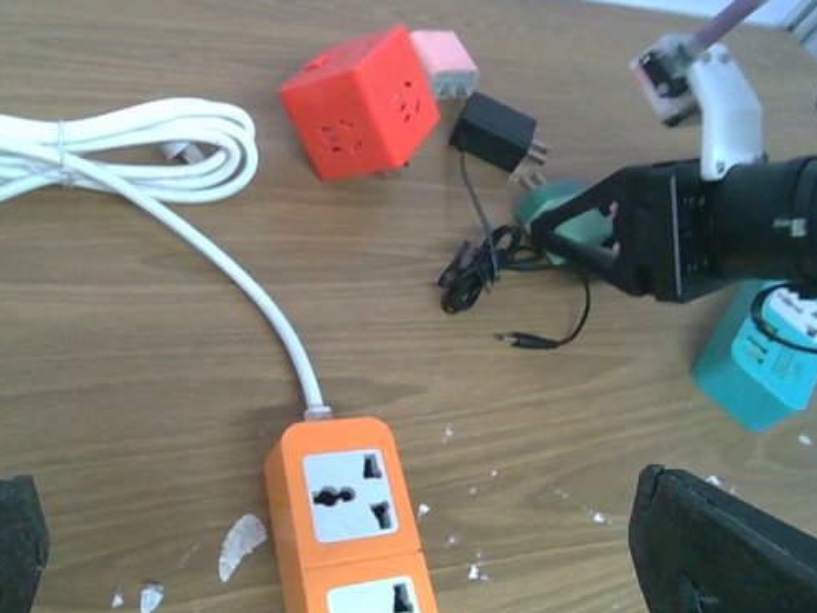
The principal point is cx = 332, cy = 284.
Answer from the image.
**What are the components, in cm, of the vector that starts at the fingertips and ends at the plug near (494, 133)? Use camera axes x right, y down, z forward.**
10.3, -13.1, 32.1

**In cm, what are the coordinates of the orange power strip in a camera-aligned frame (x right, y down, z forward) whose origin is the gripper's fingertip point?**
0.9, 7.7, 13.5

